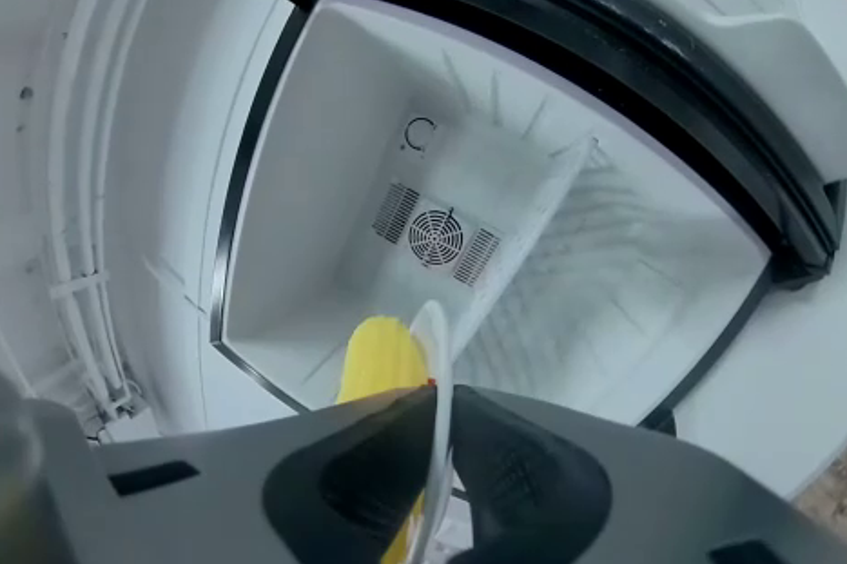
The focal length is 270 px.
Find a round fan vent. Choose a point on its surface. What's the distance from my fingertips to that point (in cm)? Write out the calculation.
Where the fingertips would meet: at (427, 377), depth ≈ 10.7 cm
Round fan vent: at (436, 234), depth ≈ 40.1 cm
Ahead = object depth - fingertip depth = 40.1 - 10.7 = 29.4 cm
Right of the fingertips ≈ -0.5 cm
Down from the fingertips ≈ -7.3 cm
Straight-line distance = √(ahead² + right² + down²) = √(29.4² + (-0.5)² + (-7.3)²) = 30.3 cm
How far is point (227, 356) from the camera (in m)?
0.269
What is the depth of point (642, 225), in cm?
31.9
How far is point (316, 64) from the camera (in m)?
0.191
